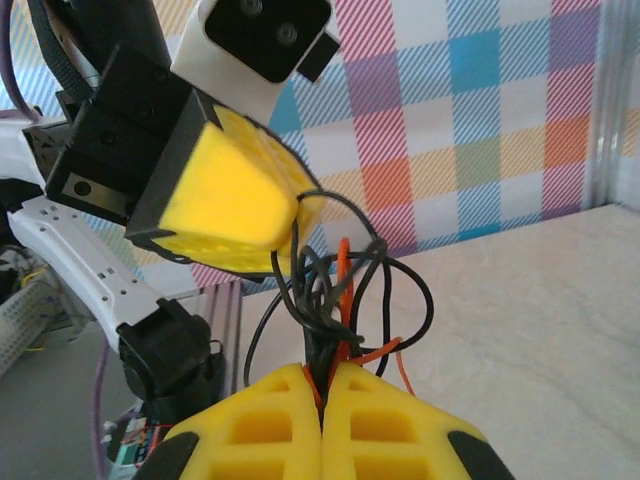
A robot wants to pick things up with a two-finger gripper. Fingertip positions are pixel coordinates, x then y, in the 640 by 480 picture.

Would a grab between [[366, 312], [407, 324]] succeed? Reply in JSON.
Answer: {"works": false, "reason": "blocked"}

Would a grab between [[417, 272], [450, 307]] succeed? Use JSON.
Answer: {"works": false, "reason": "slips"}

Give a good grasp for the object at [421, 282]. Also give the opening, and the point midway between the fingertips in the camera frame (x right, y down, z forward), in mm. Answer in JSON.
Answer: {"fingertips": [[395, 286], [433, 296]], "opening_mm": 27, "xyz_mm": [62, 32, 248]}

